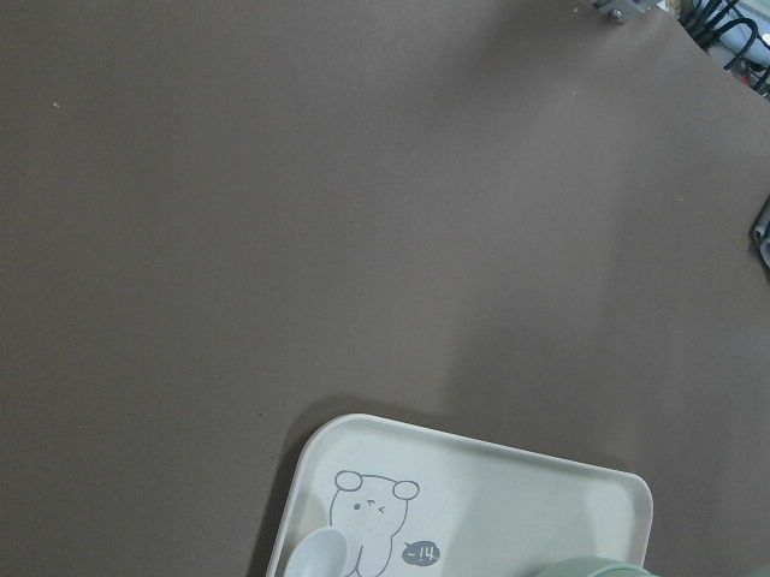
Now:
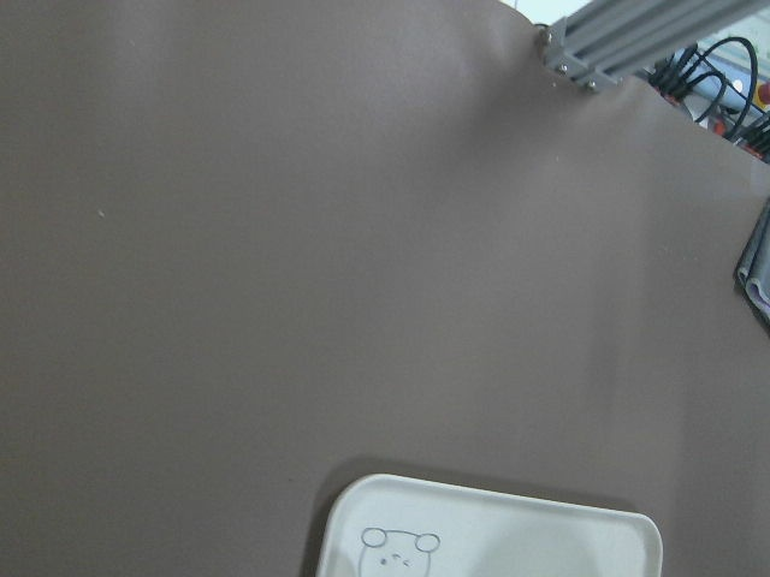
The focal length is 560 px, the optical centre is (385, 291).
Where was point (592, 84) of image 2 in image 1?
[617, 13]
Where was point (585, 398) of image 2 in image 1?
[583, 351]
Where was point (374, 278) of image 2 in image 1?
[364, 204]
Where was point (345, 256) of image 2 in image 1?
[333, 177]
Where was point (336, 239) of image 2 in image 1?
[323, 157]
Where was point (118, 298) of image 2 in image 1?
[73, 201]
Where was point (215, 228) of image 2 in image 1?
[187, 133]
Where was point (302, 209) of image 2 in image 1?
[287, 120]
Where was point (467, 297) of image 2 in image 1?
[464, 233]
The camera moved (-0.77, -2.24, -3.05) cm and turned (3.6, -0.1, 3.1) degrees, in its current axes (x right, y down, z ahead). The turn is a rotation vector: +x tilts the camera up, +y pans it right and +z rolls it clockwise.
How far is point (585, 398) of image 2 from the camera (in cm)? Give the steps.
Same point in image 1: (583, 351)
Lens distortion: small
Without the rotation = (583, 351) rotated by (-3.6, 0.1, -3.1) degrees = (590, 376)
Shift in y = 376 - 398 = -22 px
Pixels from centre = 376 - 291 = 85 px
Depth = (focal length * move down - pixels from centre * move ahead) / shift = (560 * (-2.24) - 85 * (-3.05)) / (-22) = (-1254.4 - (-259.25)) / (-22) = -995.15 / (-22) = 45.2 cm
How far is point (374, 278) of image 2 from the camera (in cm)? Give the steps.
Same point in image 1: (364, 204)
Lens distortion: small
Without the rotation = (364, 204) rotated by (-3.6, 0.1, -3.1) degrees = (361, 241)
Shift in y = 241 - 278 = -37 px
Pixels from centre = 241 - 291 = -50 px
Depth = (focal length * move down - pixels from centre * move ahead) / shift = (560 * (-2.24) - (-50) * (-3.05)) / (-37) = (-1254.4 - 152.5) / (-37) = -1406.9 / (-37) = 38.0 cm
